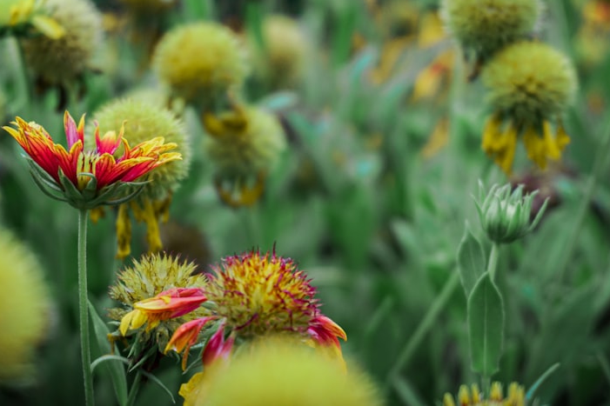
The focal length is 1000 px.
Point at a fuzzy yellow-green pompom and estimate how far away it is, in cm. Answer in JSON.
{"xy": [146, 130], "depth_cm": 31.1}
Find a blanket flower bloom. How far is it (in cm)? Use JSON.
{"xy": [258, 307], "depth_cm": 26.2}
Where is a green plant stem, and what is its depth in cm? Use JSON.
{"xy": [595, 175], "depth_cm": 35.7}
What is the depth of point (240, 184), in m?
0.400
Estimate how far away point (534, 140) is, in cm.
36.9
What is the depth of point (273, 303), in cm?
26.2
